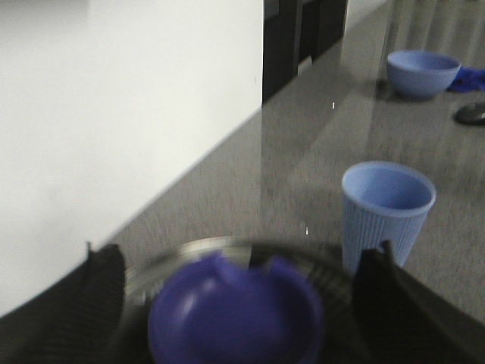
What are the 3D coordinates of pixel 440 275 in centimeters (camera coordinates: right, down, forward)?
(21.2, 11.7, 40.6)

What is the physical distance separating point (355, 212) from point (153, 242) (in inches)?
9.17

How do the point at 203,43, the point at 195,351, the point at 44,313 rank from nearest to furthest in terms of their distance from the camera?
the point at 44,313, the point at 195,351, the point at 203,43

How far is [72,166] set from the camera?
377mm

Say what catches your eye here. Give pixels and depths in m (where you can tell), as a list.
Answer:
- blue bowl (422, 72): 0.762 m
- light blue ribbed cup (387, 212): 0.332 m
- blurred blue lid knob (235, 307): 0.154 m
- metal-rimmed glass lid (189, 254)

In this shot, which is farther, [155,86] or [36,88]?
[155,86]

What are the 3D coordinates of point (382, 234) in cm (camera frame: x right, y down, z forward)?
(12.7, 6.1, 34.3)

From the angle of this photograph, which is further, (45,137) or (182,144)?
(182,144)

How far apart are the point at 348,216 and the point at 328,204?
0.145 meters

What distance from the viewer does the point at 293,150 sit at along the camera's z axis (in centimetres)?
63.9

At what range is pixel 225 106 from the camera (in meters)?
0.657

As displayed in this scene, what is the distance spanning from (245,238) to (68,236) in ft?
0.638

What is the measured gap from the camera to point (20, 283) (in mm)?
343

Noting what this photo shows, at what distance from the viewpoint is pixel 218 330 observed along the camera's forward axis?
0.147m

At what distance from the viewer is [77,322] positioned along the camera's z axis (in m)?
0.079

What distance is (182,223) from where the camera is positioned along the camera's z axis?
0.472 meters

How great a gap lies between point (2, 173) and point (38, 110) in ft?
0.200

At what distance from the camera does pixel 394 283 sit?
0.289 feet
